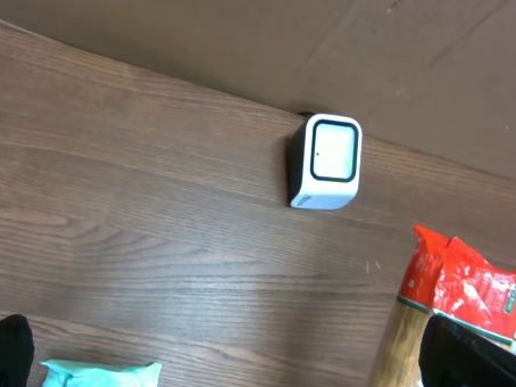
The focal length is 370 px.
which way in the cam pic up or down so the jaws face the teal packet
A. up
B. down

B.

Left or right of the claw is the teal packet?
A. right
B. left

B.

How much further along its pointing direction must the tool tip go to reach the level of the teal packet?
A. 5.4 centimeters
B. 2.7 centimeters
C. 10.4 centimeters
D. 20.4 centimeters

D.

